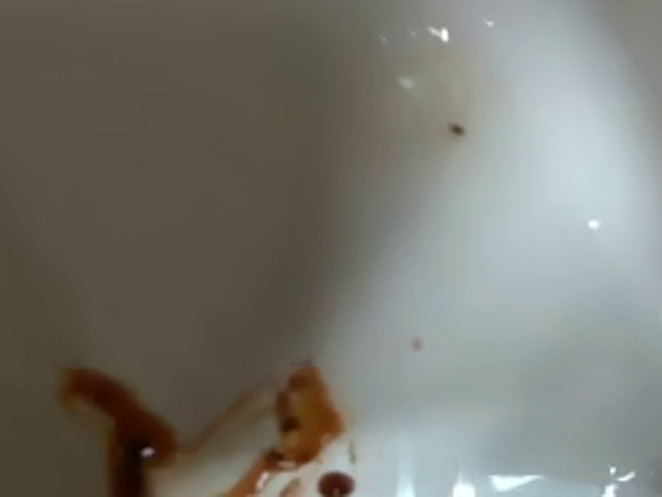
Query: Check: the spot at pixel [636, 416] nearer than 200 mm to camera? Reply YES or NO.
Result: YES
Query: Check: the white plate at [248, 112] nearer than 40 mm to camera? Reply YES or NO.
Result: NO
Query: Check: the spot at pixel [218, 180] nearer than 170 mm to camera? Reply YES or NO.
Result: YES
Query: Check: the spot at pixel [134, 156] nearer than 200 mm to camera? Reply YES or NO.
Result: YES
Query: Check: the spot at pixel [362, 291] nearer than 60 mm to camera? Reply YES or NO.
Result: NO
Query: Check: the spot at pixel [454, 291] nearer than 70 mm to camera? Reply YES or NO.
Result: NO
